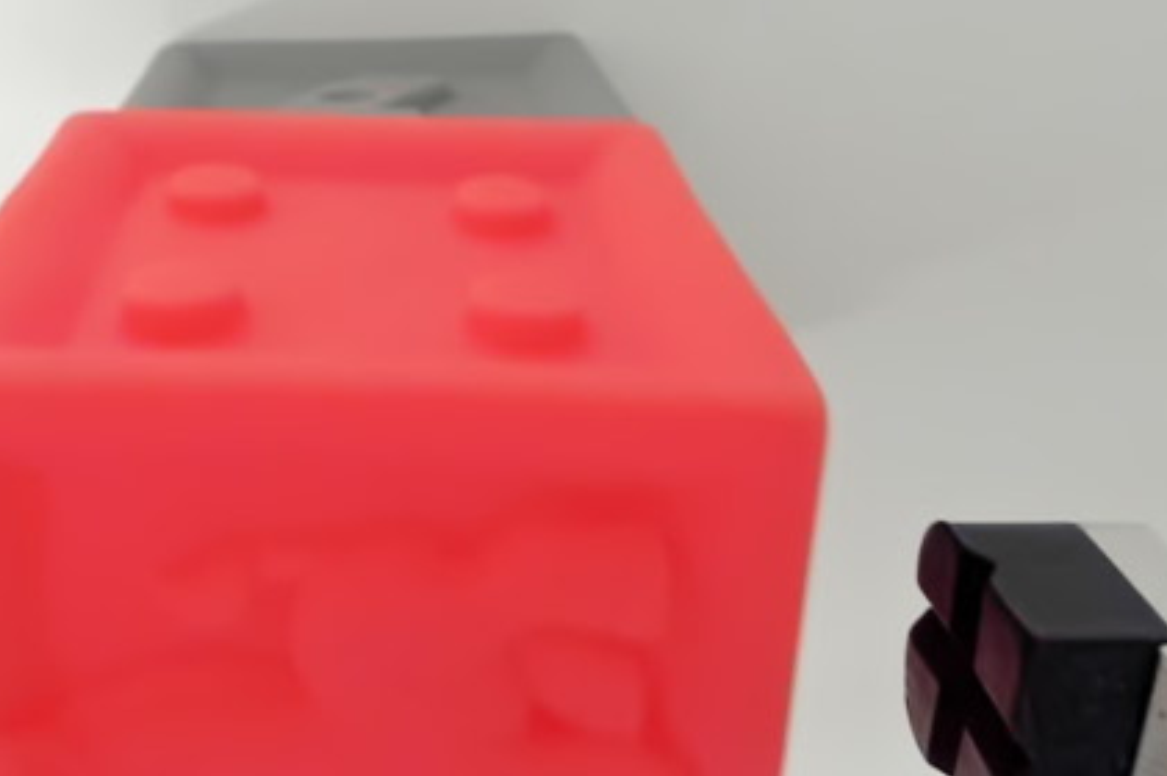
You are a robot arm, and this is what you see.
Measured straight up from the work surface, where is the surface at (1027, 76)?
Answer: Its height is 0.000 metres.
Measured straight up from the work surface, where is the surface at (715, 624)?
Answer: It's 0.106 metres up.
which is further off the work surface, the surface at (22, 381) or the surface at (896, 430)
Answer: The surface at (22, 381) is higher.
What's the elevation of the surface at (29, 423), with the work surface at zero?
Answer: It's 0.106 metres up.
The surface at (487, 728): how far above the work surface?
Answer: It's 0.105 metres up.
